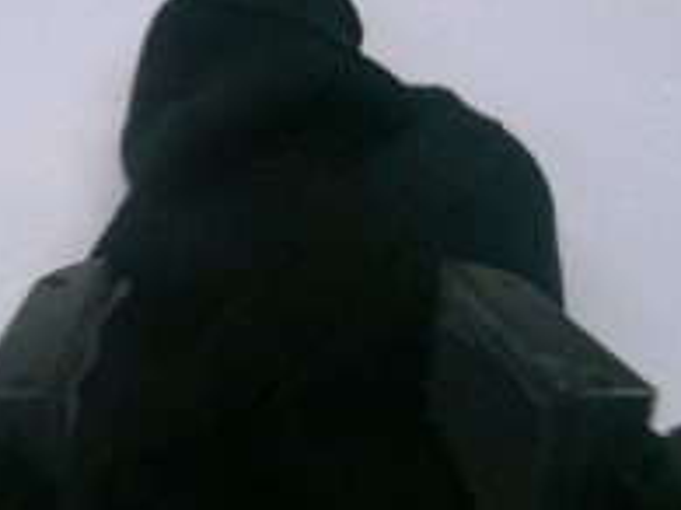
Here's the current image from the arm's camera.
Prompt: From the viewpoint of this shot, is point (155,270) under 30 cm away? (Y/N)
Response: Y

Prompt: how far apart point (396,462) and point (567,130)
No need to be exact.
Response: 14 cm

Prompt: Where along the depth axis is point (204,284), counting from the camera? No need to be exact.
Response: 12 cm

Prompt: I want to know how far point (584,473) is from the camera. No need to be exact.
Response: 8 cm

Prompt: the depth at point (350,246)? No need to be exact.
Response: 12 cm

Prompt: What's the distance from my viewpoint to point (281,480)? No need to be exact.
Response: 10 cm

